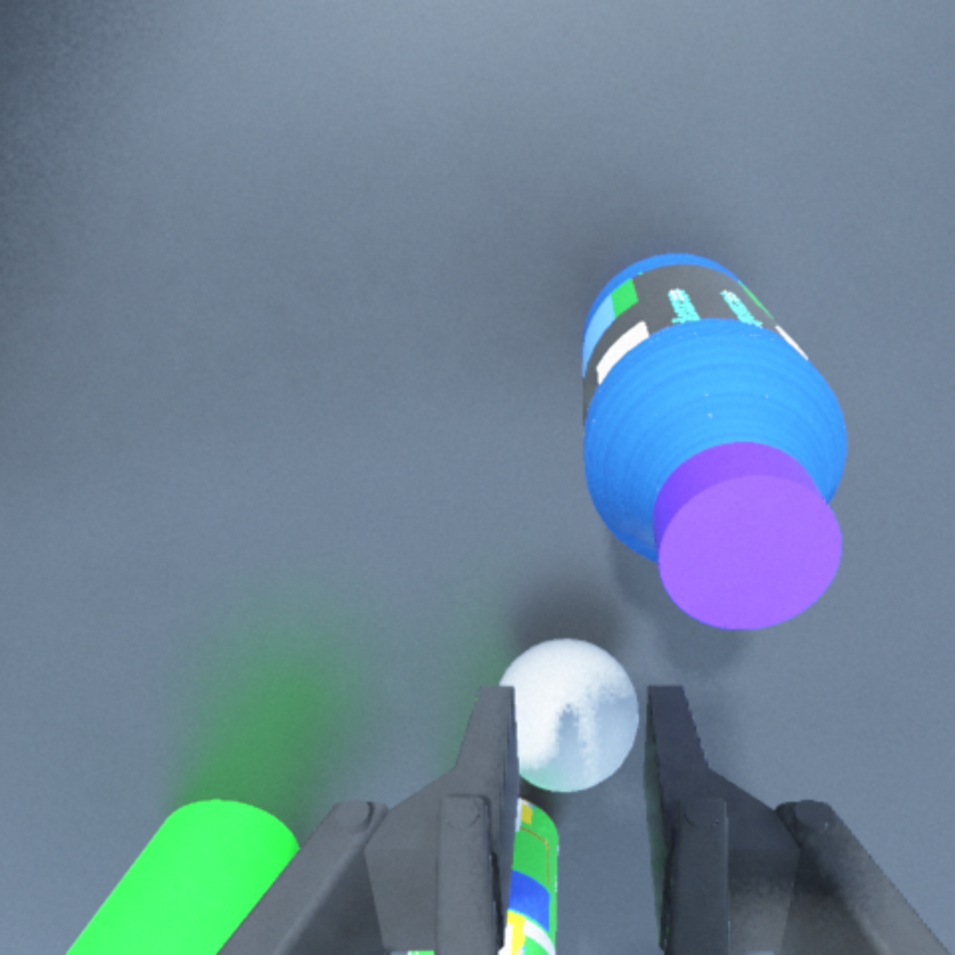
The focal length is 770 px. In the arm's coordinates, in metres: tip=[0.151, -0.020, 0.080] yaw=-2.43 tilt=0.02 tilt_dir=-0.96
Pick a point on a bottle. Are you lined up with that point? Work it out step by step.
Bottle: at (711, 442)
Spot straight below the gripper: (579, 446)
Gap right in the picture ~ 0.023 m
Gap up in the picture ~ 0.048 m
Picture right, in the arm's axes = (cos(yaw), sin(yaw)) = (cos(-2.43), sin(-2.43)) = (-0.757, -0.653)
Picture up, in the arm's axes = (-sin(yaw), cos(yaw)) = (0.653, -0.757)
Move = gap right * picture right + gap up * picture up = 0.023 * (-0.757, -0.653) + 0.048 * (0.653, -0.757) = (0.014, -0.051) m
New position = tip + move = (0.151, -0.020) + (0.014, -0.051) = (0.165, -0.071) m
Distance to move = sqrt(0.014**2 + (-0.051)**2) = 0.053 m
Lined up (within 0.02 m)? 0.053 >= 0.02, so no
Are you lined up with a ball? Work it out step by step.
Ball: at (572, 715)
Spot straight below the gripper: (579, 446)
Gap right in the picture ~ -0.002 m
Gap up in the picture ~ -0.073 m
Picture right, in the arm's axes = (cos(yaw), sin(yaw)) = (cos(-2.43), sin(-2.43)) = (-0.757, -0.653)
Picture up, in the arm's axes = (-sin(yaw), cos(yaw)) = (0.653, -0.757)
Move = gap right * picture right + gap up * picture up = -0.002 * (-0.757, -0.653) + (-0.073) * (0.653, -0.757) = (-0.046, 0.057) m
New position = tip + move = (0.151, -0.020) + (-0.046, 0.057) = (0.105, 0.037) m
Distance to move = sqrt((-0.046)**2 + 0.057**2) = 0.073 m
Lined up (within 0.02 m)? 0.073 >= 0.02, so no
